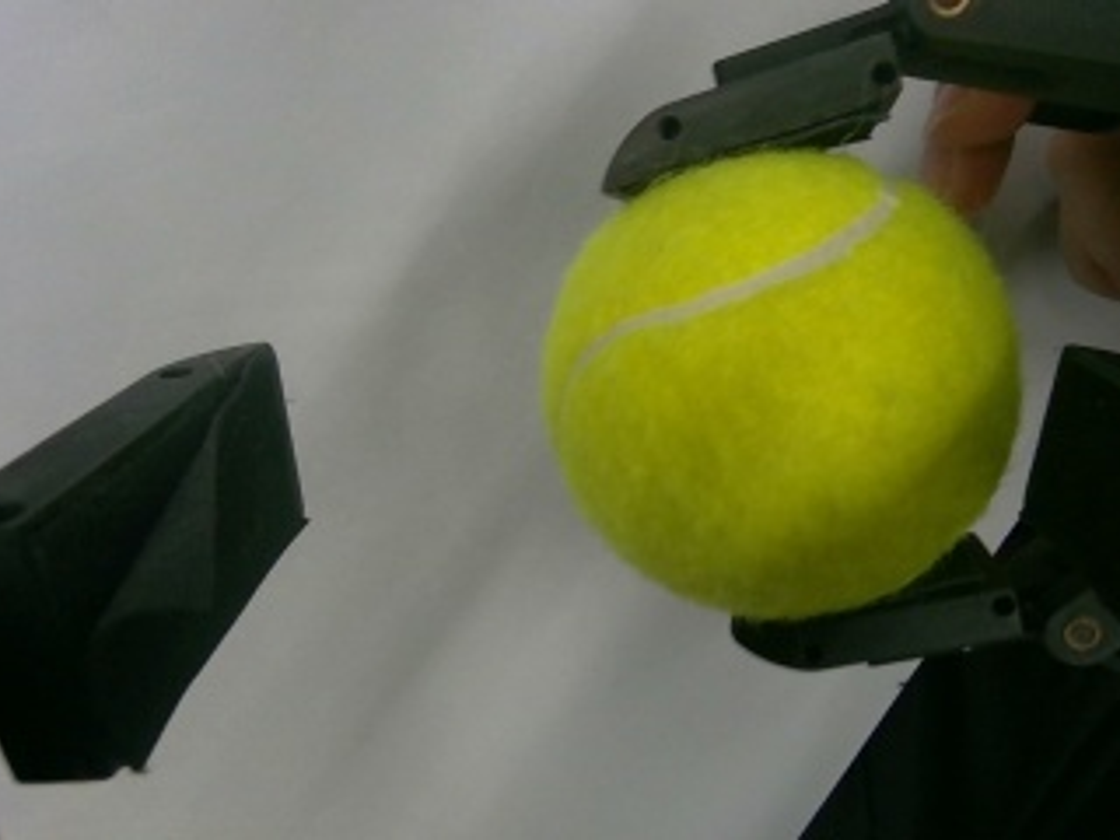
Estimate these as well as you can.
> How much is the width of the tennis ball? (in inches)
Close to 2.4 inches.
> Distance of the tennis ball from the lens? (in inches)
It's about 3.4 inches away.
